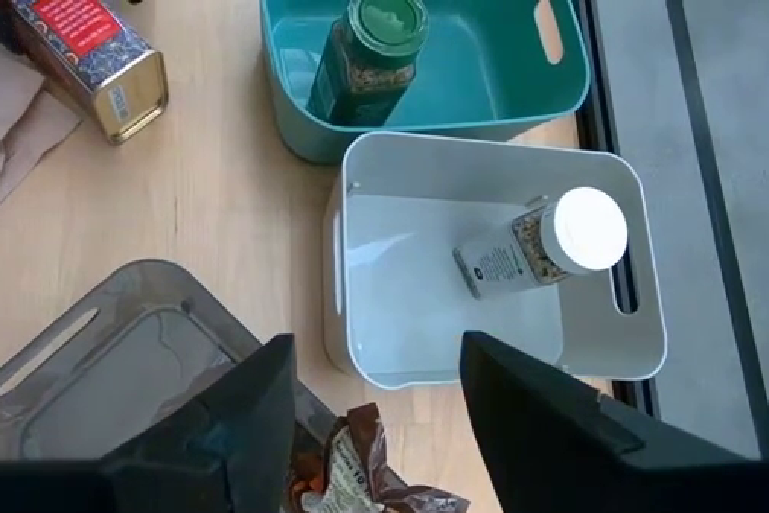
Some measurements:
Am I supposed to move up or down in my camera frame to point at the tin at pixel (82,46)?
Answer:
up
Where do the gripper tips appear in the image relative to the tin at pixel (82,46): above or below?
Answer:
below
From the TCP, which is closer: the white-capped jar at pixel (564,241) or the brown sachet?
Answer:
the brown sachet
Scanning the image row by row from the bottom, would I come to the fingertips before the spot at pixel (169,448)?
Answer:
no
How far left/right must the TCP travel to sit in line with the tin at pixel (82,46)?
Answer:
left 14.1 cm
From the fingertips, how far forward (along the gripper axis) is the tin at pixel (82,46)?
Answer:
approx. 18.6 cm
